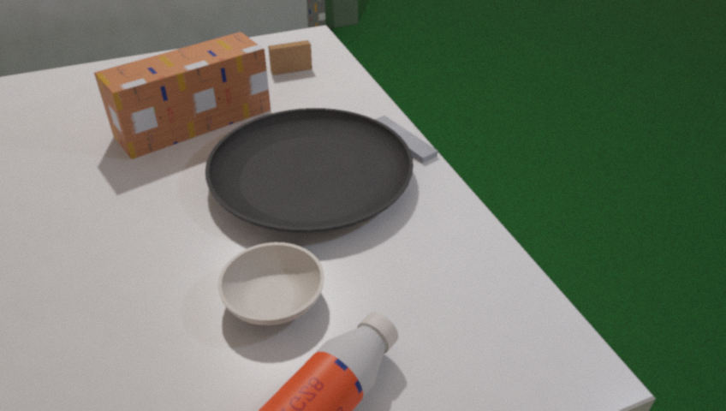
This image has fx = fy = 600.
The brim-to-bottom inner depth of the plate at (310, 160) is 0.019 m.
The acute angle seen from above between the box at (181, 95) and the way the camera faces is 53 degrees.
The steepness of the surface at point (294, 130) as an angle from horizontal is 22 degrees.
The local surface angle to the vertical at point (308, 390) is 85 degrees.
